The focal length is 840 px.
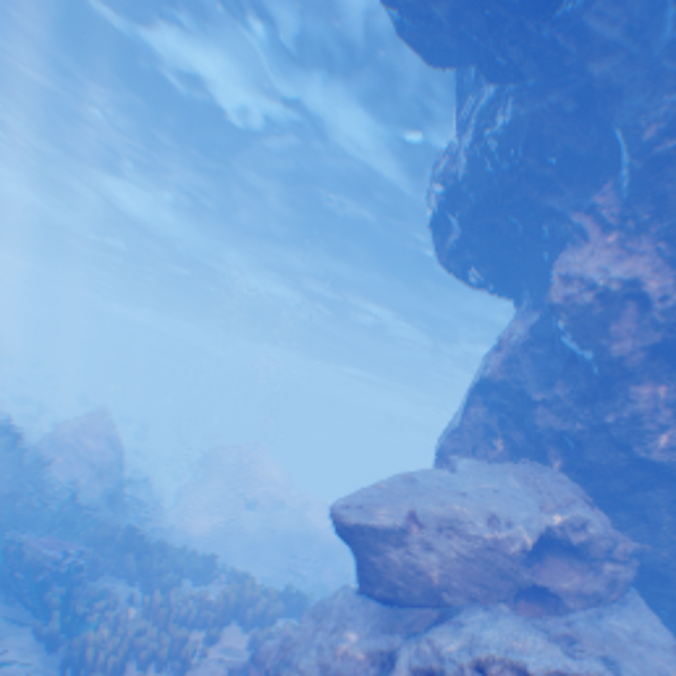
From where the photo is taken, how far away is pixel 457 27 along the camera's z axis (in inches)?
429

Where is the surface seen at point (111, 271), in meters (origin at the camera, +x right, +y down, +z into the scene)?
(-11.97, -3.11, 51.14)

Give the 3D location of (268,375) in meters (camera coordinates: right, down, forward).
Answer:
(-5.09, 3.49, 70.02)

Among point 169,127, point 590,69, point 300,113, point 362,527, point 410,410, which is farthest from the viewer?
point 410,410

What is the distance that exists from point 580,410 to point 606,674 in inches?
168

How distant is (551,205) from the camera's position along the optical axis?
11642 mm

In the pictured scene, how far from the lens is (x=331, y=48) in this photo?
18601 millimetres

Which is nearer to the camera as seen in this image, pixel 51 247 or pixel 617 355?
pixel 617 355

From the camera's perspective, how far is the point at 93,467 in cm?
2567

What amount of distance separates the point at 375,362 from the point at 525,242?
3576 centimetres

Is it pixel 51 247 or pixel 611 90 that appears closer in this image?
pixel 611 90

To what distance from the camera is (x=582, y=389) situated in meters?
11.2

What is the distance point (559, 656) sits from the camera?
8.01 metres

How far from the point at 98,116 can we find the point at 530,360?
19597 mm

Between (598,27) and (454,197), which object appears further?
(454,197)

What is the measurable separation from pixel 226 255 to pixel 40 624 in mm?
25903

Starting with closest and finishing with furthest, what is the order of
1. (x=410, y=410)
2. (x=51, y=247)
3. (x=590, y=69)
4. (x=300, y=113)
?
(x=590, y=69), (x=300, y=113), (x=51, y=247), (x=410, y=410)

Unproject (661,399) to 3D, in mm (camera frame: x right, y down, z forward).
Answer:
(4316, 794, 10677)

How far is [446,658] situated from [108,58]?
64.0 ft

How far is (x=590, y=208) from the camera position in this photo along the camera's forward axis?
37.1ft

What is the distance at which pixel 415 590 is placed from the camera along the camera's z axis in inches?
387

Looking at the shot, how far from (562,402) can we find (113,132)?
20871 millimetres

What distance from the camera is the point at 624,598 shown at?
34.1 ft
